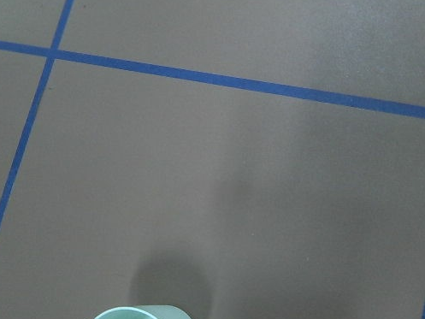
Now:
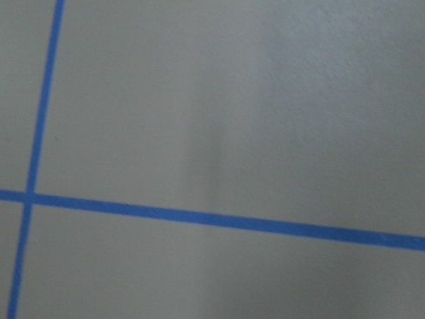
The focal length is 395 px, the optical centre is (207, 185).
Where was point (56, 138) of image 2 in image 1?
[83, 4]
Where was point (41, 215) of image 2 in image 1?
[62, 68]
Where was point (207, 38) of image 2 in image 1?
out of view
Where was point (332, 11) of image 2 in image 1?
out of view
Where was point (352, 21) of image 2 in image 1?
out of view
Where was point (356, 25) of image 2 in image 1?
out of view
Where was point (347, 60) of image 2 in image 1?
out of view
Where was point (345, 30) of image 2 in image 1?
out of view
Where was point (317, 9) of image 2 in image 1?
out of view
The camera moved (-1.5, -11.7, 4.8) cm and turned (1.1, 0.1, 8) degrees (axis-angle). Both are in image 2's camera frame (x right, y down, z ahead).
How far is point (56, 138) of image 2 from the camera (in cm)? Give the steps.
Same point in image 1: (83, 4)
Lens distortion: small
Without the rotation = (83, 4) rotated by (-1.1, -0.1, -8) degrees = (60, 32)
Parallax in y = 32 − 138 = -106 px
Pixels from centre = 32 − 185 = -153 px
Depth = (focal length × move down − pixels from centre × move ahead) ÷ parallax = (395 × (-11.7) − (-153) × 4.8) ÷ (-106) = (-4621.5 − (-734.4)) ÷ (-106) = -3887.1 ÷ (-106) = 36.7 cm
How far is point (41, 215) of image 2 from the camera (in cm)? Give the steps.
Same point in image 1: (62, 68)
Lens distortion: small
Without the rotation = (62, 68) rotated by (-1.1, -0.1, -8) degrees = (48, 97)
Parallax in y = 97 − 215 = -118 px
Pixels from centre = 97 − 185 = -88 px
Depth = (focal length × move down − pixels from centre × move ahead) ÷ parallax = (395 × (-11.7) − (-88) × 4.8) ÷ (-118) = (-4621.5 − (-422.4)) ÷ (-118) = -4199.1 ÷ (-118) = 35.6 cm
